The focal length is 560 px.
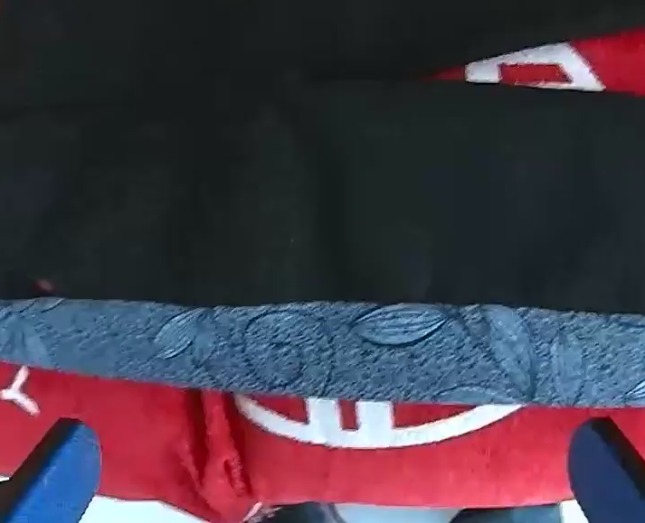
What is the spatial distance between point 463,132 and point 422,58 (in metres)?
0.052

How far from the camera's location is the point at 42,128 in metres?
0.344

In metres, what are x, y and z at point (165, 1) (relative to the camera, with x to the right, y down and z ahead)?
(-0.109, -0.181, 0.346)

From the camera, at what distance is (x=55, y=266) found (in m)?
0.324

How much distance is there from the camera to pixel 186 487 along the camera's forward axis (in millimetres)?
365

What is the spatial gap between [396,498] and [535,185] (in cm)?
20.6

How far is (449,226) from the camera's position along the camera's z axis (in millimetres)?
276

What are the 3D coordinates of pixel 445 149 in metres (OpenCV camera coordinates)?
(0.063, -0.058, 0.278)

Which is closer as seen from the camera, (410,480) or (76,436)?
(76,436)

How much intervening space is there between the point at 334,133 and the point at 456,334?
12.5cm

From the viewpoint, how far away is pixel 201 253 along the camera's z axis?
1.004 feet

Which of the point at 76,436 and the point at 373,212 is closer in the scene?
the point at 76,436

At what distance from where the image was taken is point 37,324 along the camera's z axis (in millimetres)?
329

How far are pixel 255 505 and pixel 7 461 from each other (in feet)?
0.743

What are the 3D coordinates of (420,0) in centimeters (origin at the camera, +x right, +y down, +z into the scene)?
(5.7, -15.4, 29.9)

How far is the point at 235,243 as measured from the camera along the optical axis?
30.2 cm

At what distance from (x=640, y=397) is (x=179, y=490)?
308mm

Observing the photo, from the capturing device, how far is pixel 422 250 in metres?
0.280

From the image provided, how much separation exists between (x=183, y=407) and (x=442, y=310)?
177mm

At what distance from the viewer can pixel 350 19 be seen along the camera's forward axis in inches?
12.14
